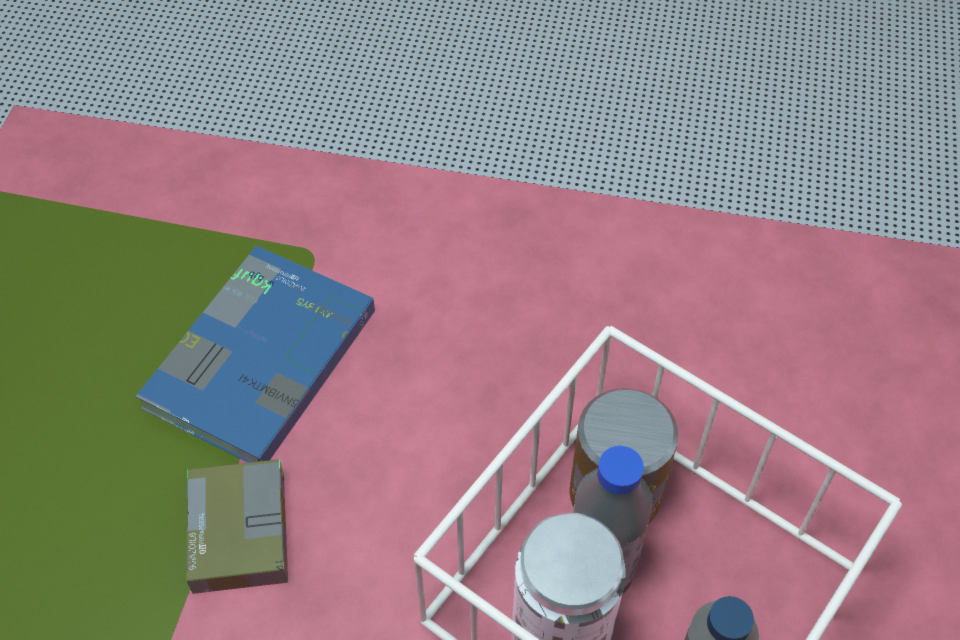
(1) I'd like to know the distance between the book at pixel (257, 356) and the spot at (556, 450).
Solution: approximately 10.5 inches
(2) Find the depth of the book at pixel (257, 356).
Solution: approximately 41.2 inches
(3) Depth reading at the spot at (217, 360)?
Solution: approximately 41.1 inches
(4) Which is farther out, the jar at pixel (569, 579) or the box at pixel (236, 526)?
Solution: the box
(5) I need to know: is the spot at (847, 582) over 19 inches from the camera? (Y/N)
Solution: Y
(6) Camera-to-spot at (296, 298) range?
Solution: approximately 42.5 inches
